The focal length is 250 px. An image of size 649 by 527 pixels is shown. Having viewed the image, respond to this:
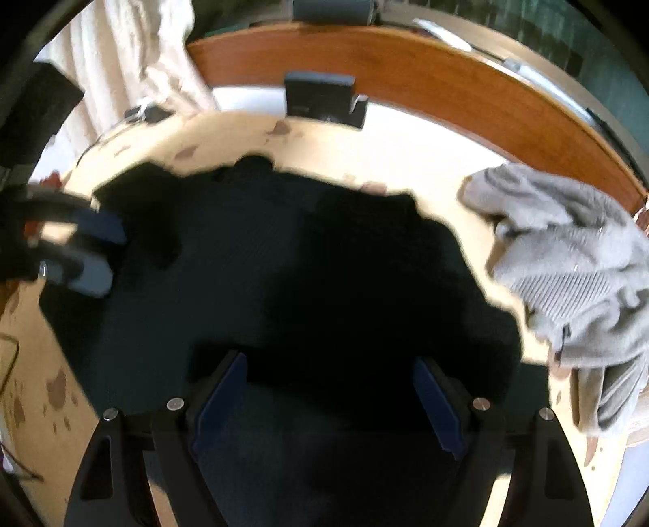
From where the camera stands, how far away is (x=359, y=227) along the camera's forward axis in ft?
0.550

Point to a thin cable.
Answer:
(12, 365)

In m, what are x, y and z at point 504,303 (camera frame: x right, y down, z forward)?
(0.149, 0.016, 0.174)

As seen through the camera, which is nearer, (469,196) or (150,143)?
(469,196)

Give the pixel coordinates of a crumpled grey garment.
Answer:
[568, 259]

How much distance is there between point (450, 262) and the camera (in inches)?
6.54

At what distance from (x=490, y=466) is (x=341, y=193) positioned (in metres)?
0.199

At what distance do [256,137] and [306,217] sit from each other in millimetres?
206

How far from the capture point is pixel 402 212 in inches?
7.36

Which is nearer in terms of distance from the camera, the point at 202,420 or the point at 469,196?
the point at 202,420

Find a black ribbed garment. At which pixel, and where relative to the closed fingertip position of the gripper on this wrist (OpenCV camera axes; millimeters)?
(283, 264), offset (-28, -49, 17)

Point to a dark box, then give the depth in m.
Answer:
[320, 97], 0.268 m

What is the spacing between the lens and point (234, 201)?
165 mm

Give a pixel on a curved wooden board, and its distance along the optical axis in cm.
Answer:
[446,84], 20.0 cm

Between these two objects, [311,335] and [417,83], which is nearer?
[311,335]

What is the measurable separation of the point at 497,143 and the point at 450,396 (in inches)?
12.49

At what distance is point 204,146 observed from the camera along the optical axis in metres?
0.276

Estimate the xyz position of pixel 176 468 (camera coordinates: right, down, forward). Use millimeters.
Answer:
(-38, 46, 41)

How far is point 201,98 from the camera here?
33.6 cm

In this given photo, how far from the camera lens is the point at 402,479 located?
0.301ft

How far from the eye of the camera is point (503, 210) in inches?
6.59

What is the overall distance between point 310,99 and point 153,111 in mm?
359
